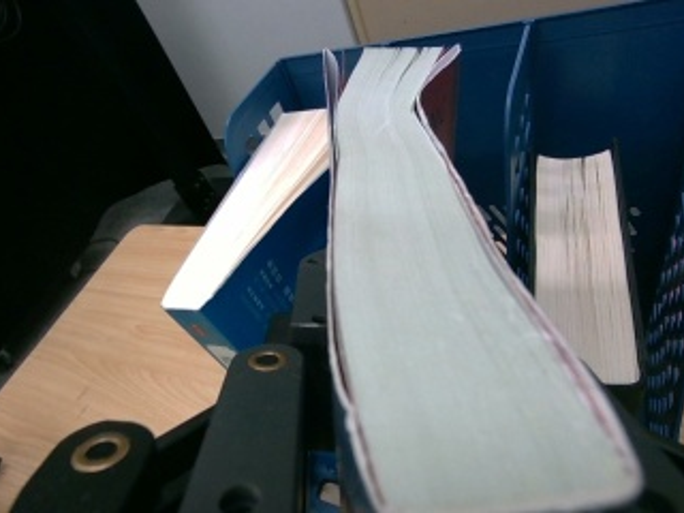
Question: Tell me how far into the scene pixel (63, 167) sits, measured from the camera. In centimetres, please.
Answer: About 156.9 centimetres.

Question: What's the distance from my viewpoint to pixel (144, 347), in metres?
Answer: Maybe 0.573 metres.

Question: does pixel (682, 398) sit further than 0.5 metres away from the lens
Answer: no

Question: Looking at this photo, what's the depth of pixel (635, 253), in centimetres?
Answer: I'd say 33.3 centimetres.

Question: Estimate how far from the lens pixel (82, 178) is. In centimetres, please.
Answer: That's 164.3 centimetres.

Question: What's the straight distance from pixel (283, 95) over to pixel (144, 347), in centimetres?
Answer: Around 39.2 centimetres.

